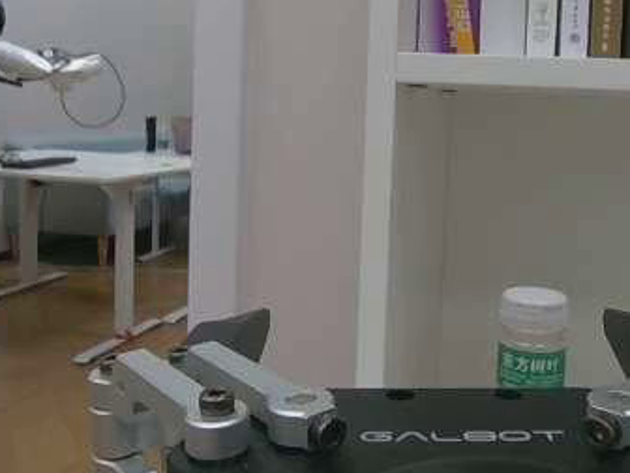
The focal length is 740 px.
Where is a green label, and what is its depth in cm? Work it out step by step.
Location: (520, 368)
Endpoints: (497, 364), (564, 372)
Size in pixels = sqrt((564 - 497)^2 + (372 - 364)^2) = 67 px
Actual size ≈ 3.9 cm
Distance = focal length * actual size / size in pixels = 740 * 3.9 / 67 = 43.1 cm
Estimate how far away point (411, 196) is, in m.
0.520
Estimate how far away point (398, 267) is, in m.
0.490
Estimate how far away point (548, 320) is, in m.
0.430
